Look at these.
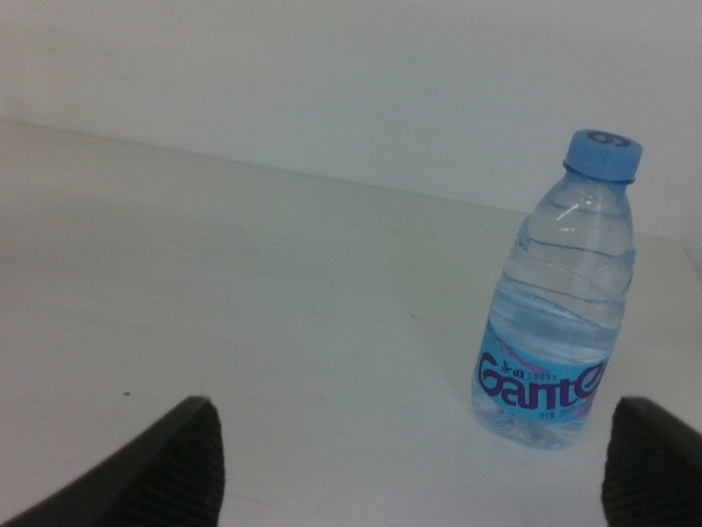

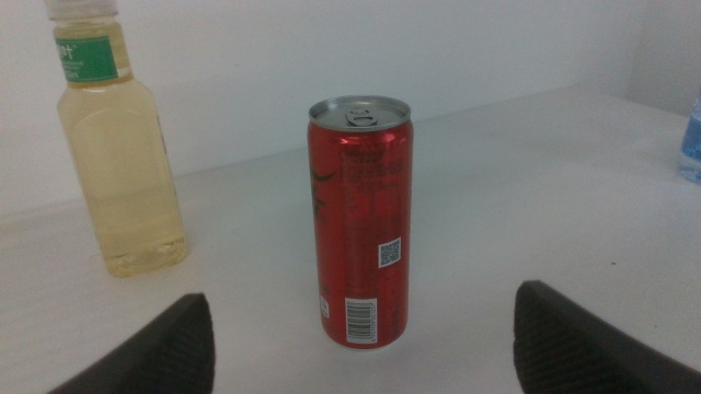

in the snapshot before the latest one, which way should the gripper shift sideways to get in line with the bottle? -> right
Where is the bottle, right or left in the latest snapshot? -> left
